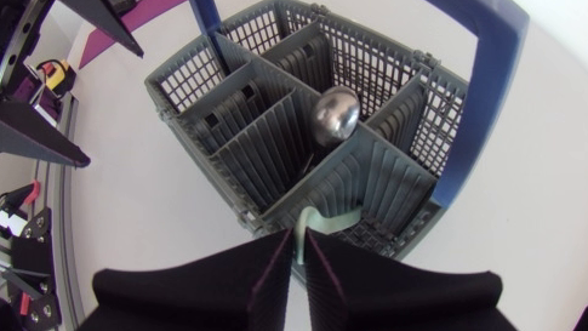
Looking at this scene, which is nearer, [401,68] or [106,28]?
[106,28]

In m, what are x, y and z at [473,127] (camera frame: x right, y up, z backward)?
(0.055, 0.011, -0.072)

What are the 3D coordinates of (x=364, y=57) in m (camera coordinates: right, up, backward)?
(0.056, 0.086, -0.203)

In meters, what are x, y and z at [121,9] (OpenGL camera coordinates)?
(-0.507, 0.453, -0.593)

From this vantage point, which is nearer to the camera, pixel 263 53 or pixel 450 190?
pixel 450 190

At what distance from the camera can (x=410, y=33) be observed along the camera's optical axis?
1.151 feet

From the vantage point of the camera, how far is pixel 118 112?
1.235 ft

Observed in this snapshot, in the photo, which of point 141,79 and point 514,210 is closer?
point 514,210

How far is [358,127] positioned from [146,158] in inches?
11.02

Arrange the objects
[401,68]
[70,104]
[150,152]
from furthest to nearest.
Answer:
[70,104], [150,152], [401,68]

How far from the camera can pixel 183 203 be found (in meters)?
0.28

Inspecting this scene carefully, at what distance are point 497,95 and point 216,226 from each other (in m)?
0.25

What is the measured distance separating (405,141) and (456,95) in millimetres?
52

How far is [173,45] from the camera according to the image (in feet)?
1.44

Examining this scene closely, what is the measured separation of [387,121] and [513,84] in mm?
282

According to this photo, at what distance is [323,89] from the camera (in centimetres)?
25.6

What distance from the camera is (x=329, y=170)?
0.15m

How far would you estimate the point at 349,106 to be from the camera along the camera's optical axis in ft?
0.46

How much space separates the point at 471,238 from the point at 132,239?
345 mm

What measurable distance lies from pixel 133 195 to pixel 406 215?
29.3cm

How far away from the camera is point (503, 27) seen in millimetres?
43

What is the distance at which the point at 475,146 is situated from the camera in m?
0.07

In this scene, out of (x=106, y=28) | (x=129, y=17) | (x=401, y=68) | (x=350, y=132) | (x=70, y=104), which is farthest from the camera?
(x=129, y=17)
